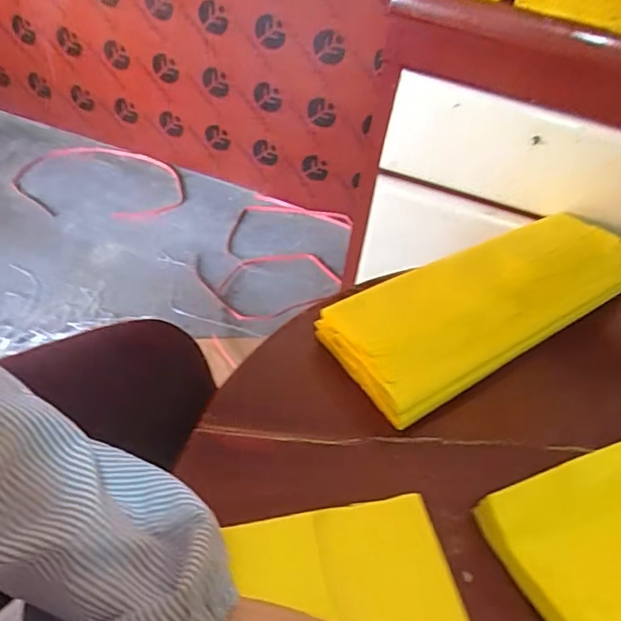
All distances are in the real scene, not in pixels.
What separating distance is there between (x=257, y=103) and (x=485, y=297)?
102.8cm

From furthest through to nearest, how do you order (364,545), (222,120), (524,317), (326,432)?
(222,120)
(524,317)
(326,432)
(364,545)

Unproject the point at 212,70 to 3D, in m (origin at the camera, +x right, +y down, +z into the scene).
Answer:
(-0.233, -0.572, 1.330)

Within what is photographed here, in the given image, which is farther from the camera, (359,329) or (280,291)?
(280,291)

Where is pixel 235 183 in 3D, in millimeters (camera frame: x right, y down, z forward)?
(-204, -345, 1513)

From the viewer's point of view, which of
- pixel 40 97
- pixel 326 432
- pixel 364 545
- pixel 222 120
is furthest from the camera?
pixel 40 97

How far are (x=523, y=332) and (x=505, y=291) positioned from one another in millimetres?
42

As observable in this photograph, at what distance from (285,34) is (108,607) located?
46.95 inches

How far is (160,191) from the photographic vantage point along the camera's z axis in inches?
58.95

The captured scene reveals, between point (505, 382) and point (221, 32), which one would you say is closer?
point (505, 382)

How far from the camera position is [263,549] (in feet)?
1.272

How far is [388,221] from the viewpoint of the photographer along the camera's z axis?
756 millimetres

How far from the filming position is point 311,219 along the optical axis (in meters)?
1.468

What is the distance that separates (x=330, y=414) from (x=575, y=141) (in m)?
0.418

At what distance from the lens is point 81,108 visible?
1.586m

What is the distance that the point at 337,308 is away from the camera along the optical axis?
494 mm

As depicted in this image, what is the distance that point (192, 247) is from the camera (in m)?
1.406

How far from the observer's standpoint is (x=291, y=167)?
1.449 m

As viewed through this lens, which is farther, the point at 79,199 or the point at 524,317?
the point at 79,199

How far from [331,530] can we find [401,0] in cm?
52.6

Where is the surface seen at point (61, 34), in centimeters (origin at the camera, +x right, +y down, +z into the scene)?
(-63.6, -70.4, 142.5)

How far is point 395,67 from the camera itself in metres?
0.670

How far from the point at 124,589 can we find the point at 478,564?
247 mm
